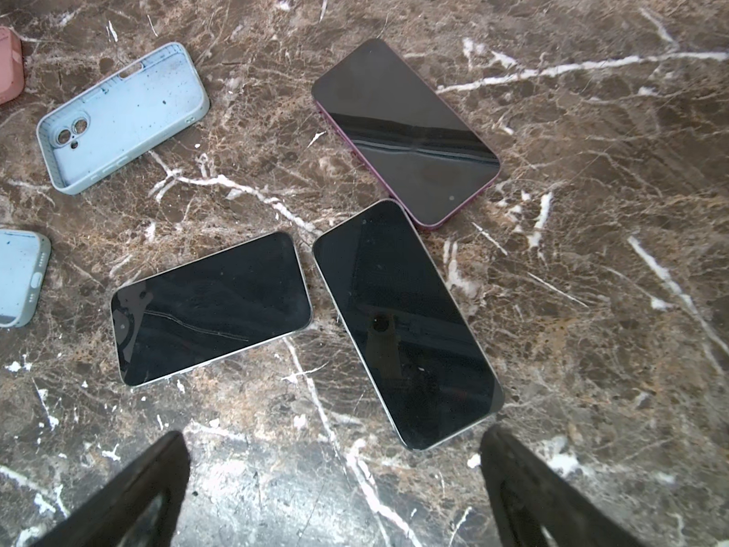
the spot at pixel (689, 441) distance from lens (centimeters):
19
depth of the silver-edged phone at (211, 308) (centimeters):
21
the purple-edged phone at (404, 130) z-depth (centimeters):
23
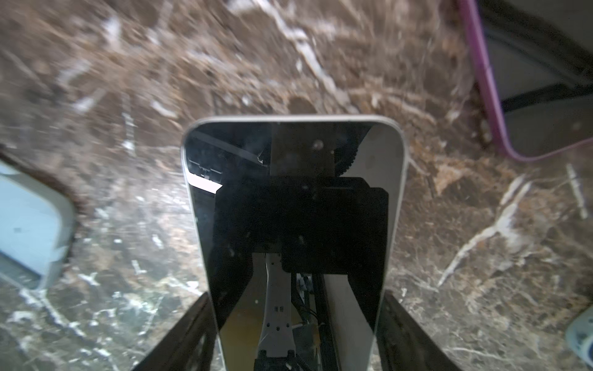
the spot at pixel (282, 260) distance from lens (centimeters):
8
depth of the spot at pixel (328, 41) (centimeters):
10
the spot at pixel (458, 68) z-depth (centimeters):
10
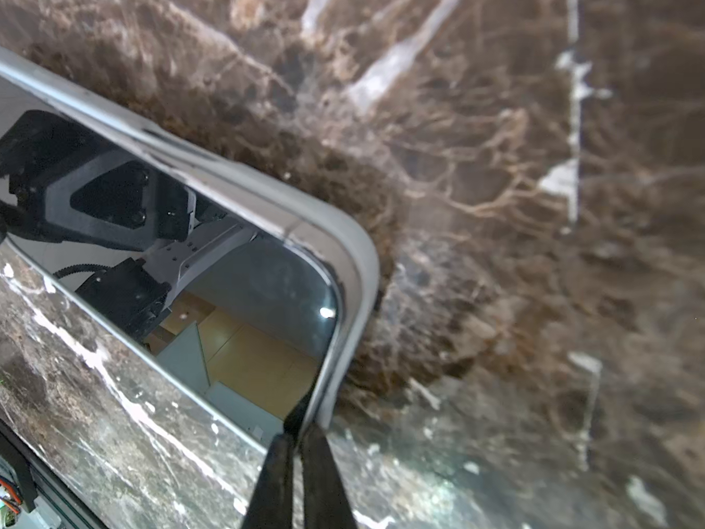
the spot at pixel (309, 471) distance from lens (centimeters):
8
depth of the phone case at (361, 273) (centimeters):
7
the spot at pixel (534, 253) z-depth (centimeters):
7
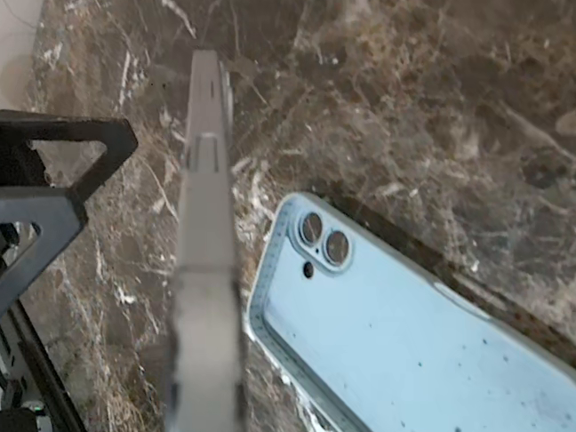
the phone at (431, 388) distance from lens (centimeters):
24
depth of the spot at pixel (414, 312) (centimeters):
25
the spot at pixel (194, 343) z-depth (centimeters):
7
